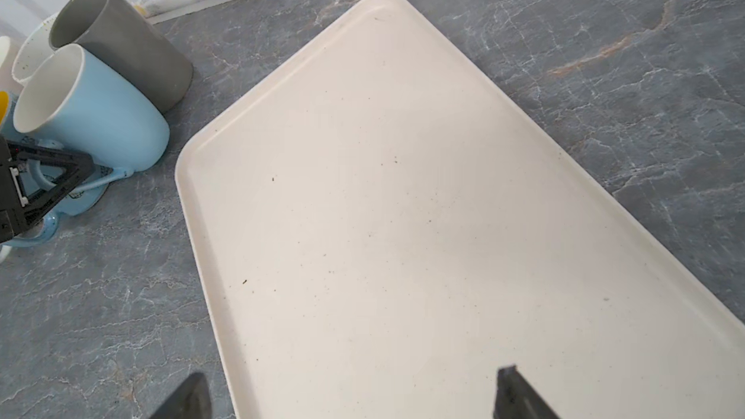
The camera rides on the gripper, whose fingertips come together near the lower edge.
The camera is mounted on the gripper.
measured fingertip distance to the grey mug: 41.0 cm
